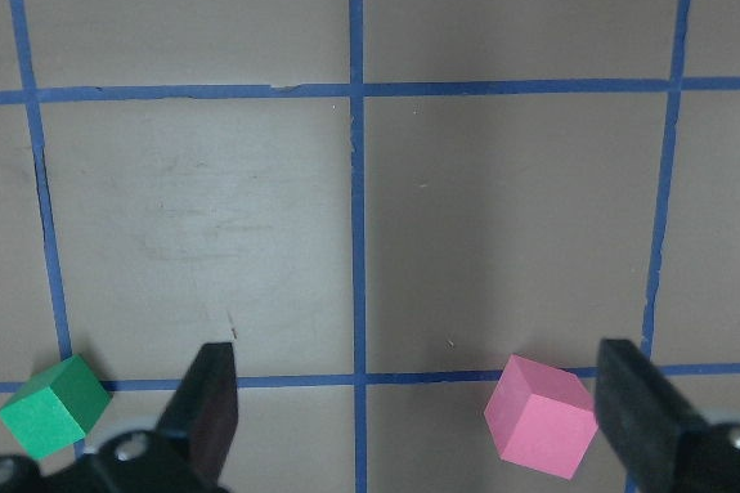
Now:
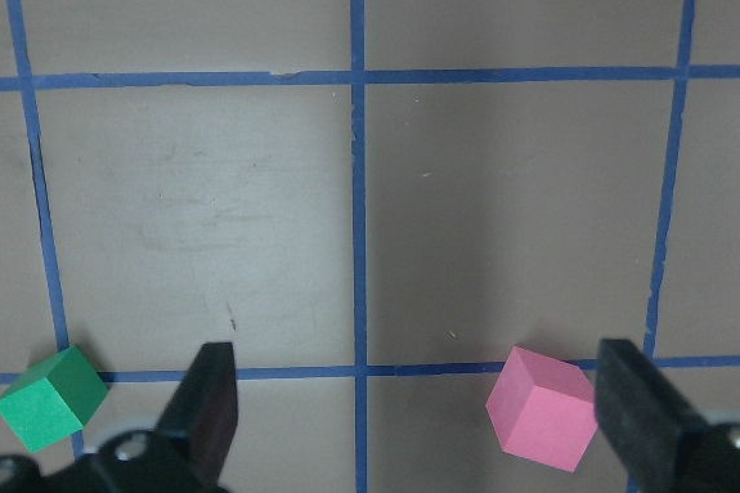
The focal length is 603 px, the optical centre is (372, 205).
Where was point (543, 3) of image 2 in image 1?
[539, 17]
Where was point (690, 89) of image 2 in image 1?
[683, 101]
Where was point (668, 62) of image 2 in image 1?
[662, 74]
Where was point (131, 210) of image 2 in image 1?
[134, 221]
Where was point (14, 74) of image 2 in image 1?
[19, 87]
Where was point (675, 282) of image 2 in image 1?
[670, 291]
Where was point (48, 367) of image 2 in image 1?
[51, 376]
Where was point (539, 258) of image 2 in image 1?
[536, 267]
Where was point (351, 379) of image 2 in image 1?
[351, 387]
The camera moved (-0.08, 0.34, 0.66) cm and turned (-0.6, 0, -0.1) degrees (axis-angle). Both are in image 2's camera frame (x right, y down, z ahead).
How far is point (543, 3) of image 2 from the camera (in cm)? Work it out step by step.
Same point in image 1: (539, 17)
Lens distortion: small
Without the rotation = (539, 17) rotated by (0.6, 0, 0.1) degrees = (540, 10)
Parallax in y = 10 - 3 = 7 px, too small to triangulate
Estimated depth ≈ 42.8 cm
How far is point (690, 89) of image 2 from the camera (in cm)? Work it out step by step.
Same point in image 1: (683, 101)
Lens distortion: small
Without the rotation = (683, 101) rotated by (0.6, 0, 0.1) degrees = (684, 95)
Parallax in x = 684 - 690 = -6 px, too small to triangulate
Estimated depth ≈ 44.6 cm
